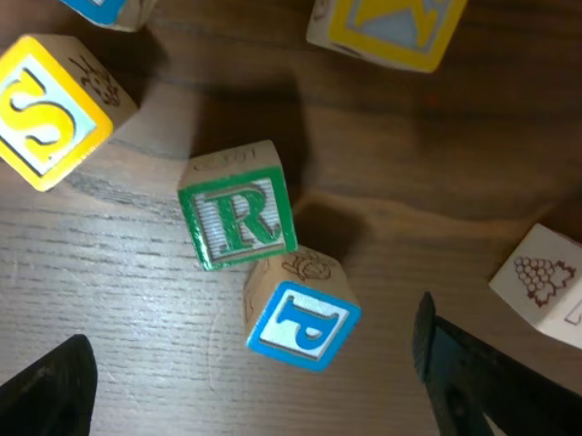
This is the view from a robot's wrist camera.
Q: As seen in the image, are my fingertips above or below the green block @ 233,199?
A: below
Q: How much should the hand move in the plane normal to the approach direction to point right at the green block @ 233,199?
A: left by 0.003m, then up by 0.030m
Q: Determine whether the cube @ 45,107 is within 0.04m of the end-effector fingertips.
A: no
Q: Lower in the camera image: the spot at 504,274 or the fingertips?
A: the fingertips
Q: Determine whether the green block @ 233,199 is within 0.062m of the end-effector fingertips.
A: yes
